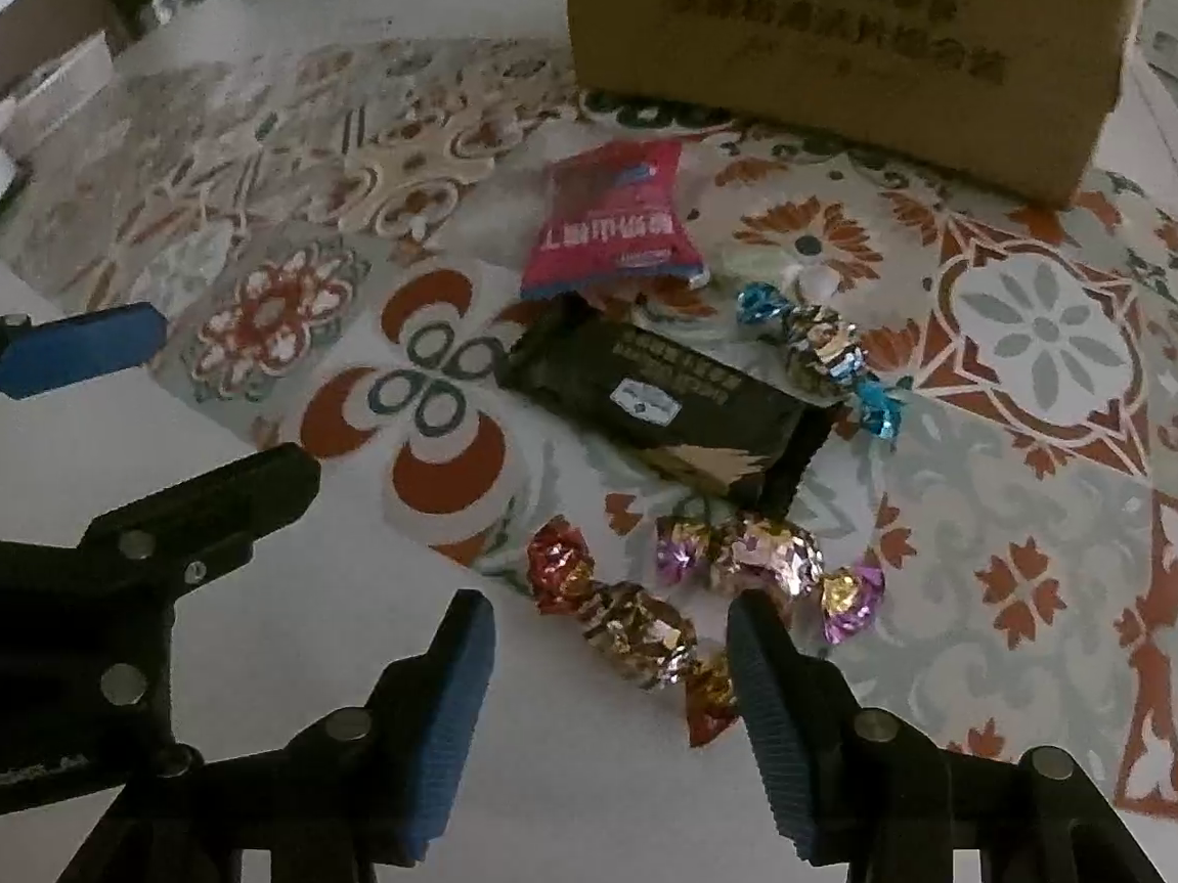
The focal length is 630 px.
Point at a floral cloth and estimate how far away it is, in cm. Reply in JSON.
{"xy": [1063, 526], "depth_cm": 14.3}
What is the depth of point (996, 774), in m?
0.060
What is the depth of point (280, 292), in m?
0.228
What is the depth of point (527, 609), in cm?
15.1
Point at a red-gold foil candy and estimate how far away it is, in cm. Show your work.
Location: (558, 554)
Endpoints: (528, 567), (592, 561)
Span in the image = sqrt((592 - 528)**2 + (567 - 561)**2) = 64 px
True span ~ 1.5 cm
Depth = focal length * true span / span in the image = 630 * 1.5 / 64 = 14.8 cm
